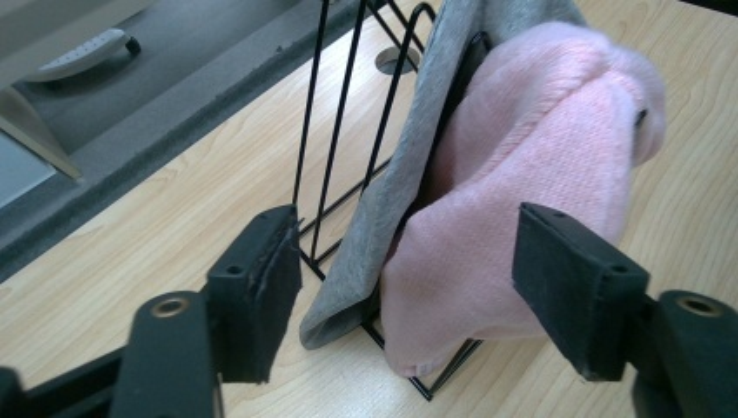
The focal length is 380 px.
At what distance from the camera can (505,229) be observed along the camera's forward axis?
12.4 cm

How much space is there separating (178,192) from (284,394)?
0.21 metres

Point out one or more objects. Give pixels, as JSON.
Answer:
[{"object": "grey cloth", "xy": [383, 209]}]

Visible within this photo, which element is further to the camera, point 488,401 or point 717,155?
point 717,155

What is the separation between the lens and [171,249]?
32.5 cm

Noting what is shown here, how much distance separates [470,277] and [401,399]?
5.62 inches

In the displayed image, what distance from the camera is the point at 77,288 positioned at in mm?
318

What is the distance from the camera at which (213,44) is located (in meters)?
1.48

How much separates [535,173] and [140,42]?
73.43 inches

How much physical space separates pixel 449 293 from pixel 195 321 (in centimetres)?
10.8

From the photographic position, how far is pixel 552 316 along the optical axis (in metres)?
0.08

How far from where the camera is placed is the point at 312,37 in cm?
142.4

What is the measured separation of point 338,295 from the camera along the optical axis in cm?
18.7

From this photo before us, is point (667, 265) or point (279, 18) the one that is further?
point (279, 18)

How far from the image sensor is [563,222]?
8.5 cm

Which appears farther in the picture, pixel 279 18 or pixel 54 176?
pixel 279 18

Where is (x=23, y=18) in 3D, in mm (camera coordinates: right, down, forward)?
(-849, -467, 924)

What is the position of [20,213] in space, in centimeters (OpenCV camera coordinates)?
(-104.8, 1.3, 112.3)
